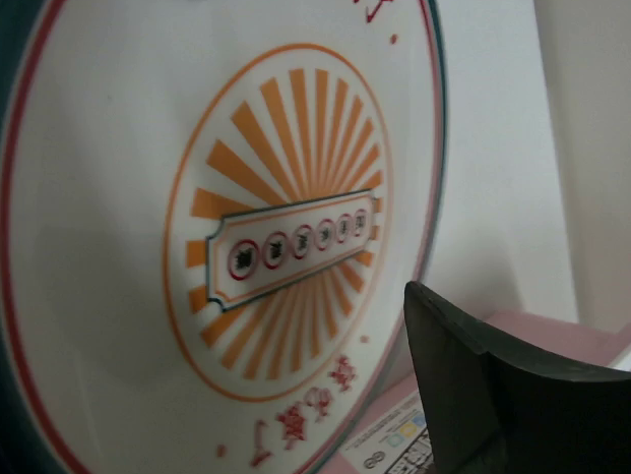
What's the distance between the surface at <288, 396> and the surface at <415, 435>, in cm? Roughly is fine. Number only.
22

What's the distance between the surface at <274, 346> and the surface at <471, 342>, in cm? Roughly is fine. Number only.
6

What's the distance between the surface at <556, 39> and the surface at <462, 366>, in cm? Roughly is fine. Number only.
45

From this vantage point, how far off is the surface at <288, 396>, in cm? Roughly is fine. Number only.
13

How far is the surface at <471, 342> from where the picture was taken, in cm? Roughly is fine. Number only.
9

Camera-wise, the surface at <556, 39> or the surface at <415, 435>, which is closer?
surface at <415, 435>

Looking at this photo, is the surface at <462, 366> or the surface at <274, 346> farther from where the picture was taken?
surface at <274, 346>

